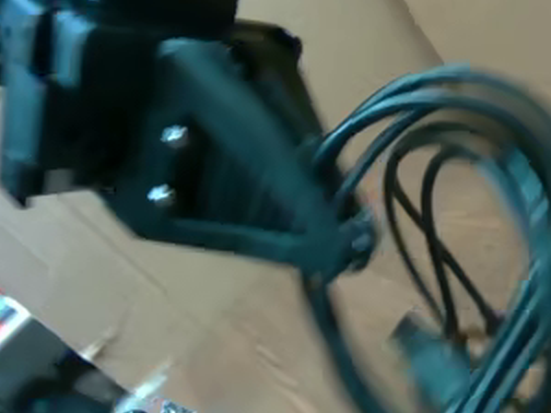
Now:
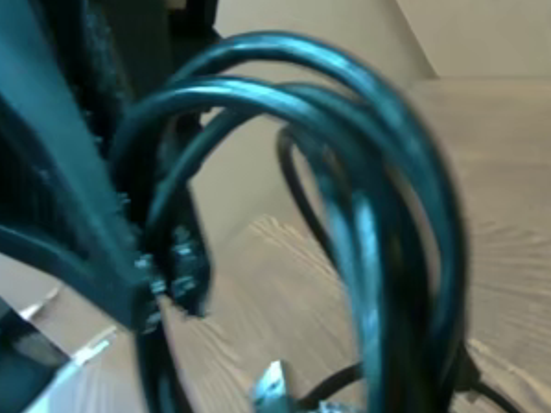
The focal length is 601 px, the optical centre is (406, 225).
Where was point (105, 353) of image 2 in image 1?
[164, 387]
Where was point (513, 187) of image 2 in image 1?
hidden
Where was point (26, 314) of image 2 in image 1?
[87, 354]
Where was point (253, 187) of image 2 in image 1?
hidden
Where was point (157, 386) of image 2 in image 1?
moved
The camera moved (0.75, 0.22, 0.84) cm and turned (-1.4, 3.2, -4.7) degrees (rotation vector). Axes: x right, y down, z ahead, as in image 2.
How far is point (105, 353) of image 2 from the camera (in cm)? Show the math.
Same point in image 1: (164, 387)
Lens distortion: small
Corrected for the turn = (164, 387) rotated by (1.4, -3.2, 4.7) degrees = (113, 353)
Disparity in x = 113 - 105 = 8 px, too small to triangulate
Estimated depth ≈ 89.0 cm
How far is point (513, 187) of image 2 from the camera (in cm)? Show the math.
Same point in image 1: hidden, so can't triangulate
Estimated depth ≈ 64.7 cm
